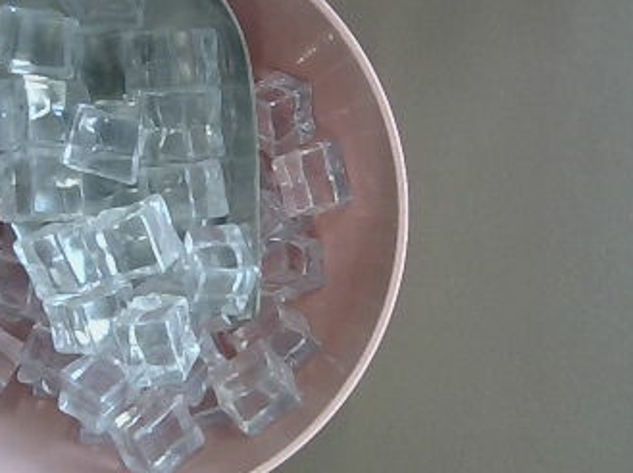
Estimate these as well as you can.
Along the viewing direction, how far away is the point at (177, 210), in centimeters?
29.2
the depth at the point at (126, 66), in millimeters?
289
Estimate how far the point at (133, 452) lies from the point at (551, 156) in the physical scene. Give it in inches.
8.7
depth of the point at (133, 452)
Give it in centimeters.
30.3
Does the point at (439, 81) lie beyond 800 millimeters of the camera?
No
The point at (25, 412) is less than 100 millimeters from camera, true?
No
